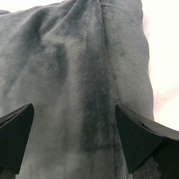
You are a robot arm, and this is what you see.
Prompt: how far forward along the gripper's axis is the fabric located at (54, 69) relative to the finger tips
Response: 50 mm along the approach axis.

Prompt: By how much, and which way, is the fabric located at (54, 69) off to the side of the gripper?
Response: Best guess: 25 mm to the left.

